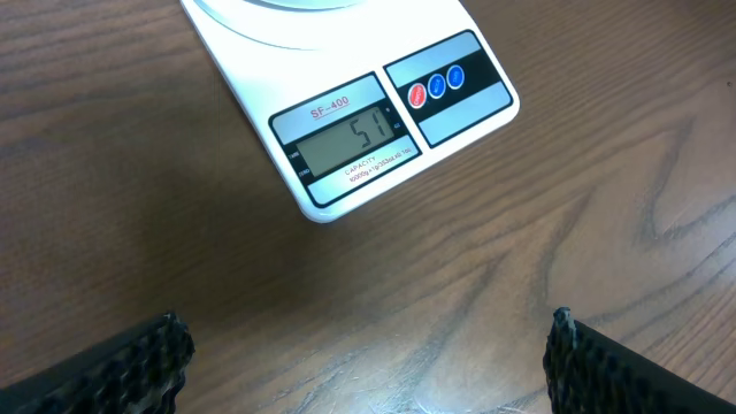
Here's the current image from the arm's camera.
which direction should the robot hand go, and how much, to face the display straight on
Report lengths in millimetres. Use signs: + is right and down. -3, -20
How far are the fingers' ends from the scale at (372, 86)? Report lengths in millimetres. 153
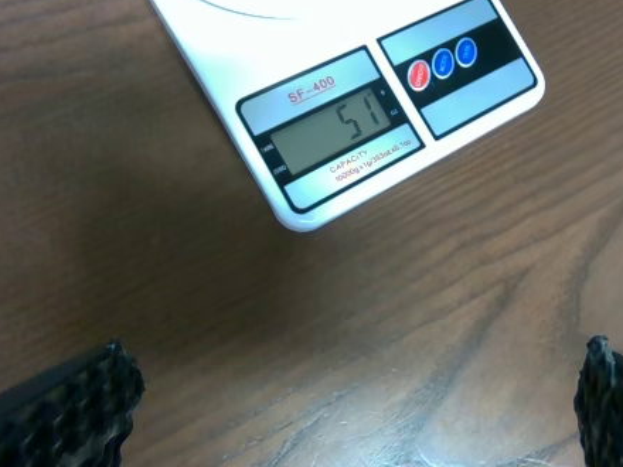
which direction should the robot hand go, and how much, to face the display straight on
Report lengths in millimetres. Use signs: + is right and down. -3, -20
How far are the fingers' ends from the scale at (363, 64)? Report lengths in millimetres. 153
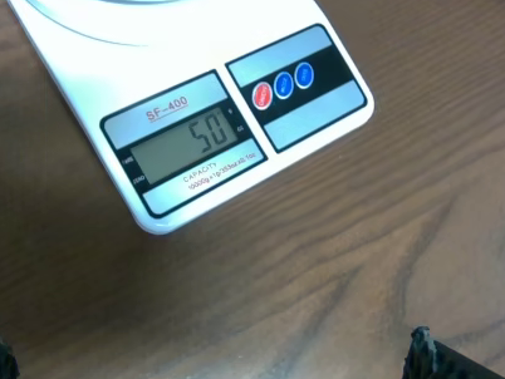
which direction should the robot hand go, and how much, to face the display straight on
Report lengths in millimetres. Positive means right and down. -3, -20
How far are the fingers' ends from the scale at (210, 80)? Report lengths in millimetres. 155
